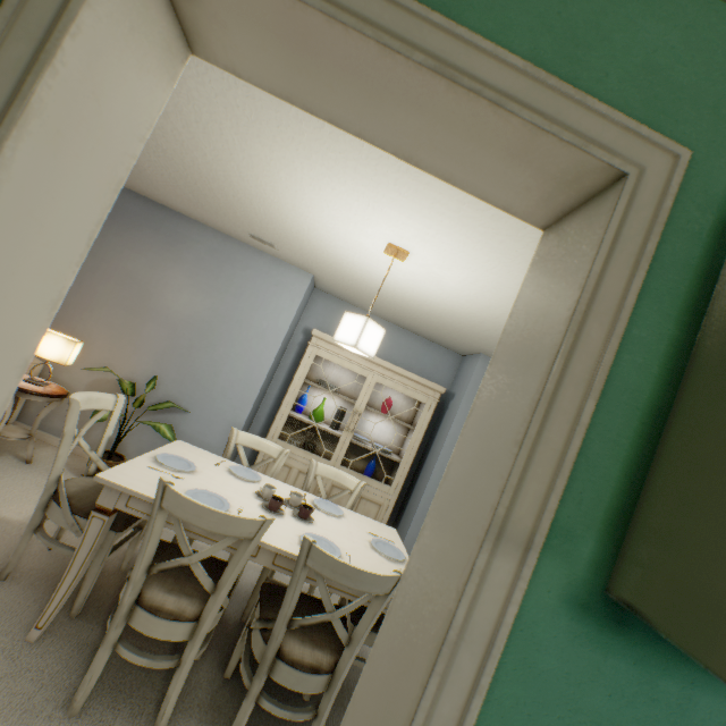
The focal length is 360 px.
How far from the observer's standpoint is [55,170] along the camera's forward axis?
23.3 inches

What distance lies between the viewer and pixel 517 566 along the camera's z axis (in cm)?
56

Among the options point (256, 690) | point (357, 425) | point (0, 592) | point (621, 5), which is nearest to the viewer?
point (621, 5)

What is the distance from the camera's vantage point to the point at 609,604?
59cm

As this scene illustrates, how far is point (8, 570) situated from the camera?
1838mm

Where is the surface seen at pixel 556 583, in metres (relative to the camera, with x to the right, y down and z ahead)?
(0.31, 0.35, 0.58)

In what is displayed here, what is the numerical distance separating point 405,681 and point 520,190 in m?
0.92

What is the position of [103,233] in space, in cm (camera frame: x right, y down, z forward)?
(-250, -126, 351)

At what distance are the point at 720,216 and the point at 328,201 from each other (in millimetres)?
1754

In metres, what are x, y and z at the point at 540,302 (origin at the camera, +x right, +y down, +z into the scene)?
(0.35, -0.12, 0.71)

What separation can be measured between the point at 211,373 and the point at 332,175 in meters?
2.46

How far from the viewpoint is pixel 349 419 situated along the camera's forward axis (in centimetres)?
371

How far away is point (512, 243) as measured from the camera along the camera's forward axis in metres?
1.68

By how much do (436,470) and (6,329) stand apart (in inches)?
142

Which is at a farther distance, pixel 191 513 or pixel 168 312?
pixel 168 312

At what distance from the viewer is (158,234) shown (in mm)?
3562

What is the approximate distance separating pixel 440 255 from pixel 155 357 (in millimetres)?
2886

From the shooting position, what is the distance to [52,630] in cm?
170

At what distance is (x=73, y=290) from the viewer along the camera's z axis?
11.3 ft

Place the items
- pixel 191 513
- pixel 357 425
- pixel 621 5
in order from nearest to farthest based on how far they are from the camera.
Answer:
pixel 621 5 < pixel 191 513 < pixel 357 425

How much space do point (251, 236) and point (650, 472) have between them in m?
3.37

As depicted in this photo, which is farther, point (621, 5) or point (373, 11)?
point (621, 5)

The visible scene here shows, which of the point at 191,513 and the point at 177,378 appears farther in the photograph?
the point at 177,378
